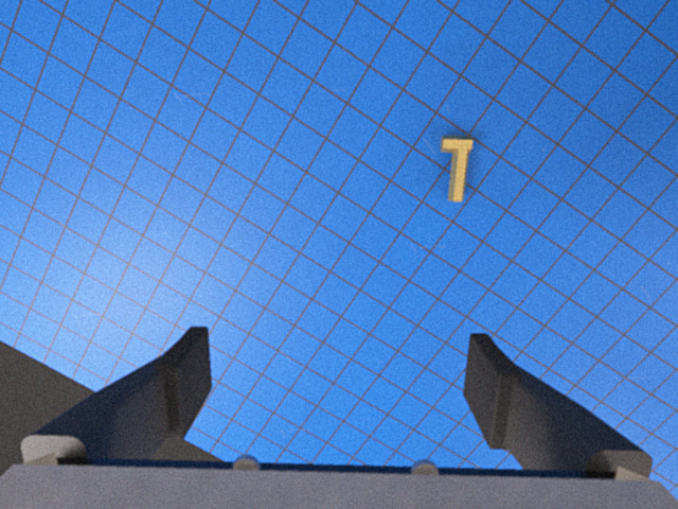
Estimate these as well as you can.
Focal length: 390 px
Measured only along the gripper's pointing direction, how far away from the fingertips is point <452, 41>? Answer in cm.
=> About 11.3cm along the axis.
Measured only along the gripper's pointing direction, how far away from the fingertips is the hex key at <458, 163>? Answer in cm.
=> About 10.6cm along the axis.
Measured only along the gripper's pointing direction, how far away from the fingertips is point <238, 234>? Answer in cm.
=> About 12.0cm along the axis.
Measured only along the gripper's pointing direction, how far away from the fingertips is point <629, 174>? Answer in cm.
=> About 11.0cm along the axis.
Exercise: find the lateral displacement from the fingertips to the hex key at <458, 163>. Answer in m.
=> Maybe 0.067m right.
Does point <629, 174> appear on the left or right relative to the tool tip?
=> It's right for point <629, 174>.
